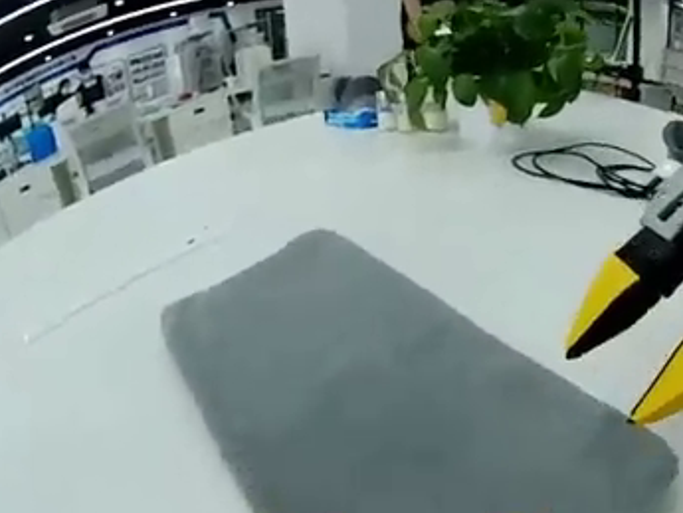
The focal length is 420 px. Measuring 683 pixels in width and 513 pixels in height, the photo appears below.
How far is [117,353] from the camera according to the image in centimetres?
33.1

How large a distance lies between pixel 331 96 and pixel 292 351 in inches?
32.88

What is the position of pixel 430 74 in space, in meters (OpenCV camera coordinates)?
(0.132, -0.309, 0.647)

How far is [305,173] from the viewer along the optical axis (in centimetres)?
66.6

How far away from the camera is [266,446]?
226mm

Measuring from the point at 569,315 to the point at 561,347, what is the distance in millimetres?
39

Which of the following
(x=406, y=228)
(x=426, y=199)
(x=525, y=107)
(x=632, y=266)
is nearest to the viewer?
(x=632, y=266)

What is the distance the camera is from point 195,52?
3.021m

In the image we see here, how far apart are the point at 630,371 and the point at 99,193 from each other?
1.065 metres

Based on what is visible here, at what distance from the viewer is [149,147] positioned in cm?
242.0

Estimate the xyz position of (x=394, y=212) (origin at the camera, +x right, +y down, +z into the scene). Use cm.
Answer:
(6.0, -5.0, 48.2)

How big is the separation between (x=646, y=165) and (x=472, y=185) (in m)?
0.371

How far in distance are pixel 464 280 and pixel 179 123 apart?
253.3cm

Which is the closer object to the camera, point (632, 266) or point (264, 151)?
point (632, 266)

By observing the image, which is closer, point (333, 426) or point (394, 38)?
point (333, 426)

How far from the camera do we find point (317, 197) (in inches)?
22.15

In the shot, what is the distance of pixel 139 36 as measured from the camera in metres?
5.477

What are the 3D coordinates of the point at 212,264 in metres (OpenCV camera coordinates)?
(-0.139, 0.004, 0.440)

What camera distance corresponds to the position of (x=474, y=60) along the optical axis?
1.973ft

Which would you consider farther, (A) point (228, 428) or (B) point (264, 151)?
(B) point (264, 151)

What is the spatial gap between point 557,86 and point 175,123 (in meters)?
2.391

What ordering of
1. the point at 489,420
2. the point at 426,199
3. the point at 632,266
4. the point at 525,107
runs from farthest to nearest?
1. the point at 525,107
2. the point at 426,199
3. the point at 489,420
4. the point at 632,266

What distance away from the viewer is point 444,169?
0.604 m
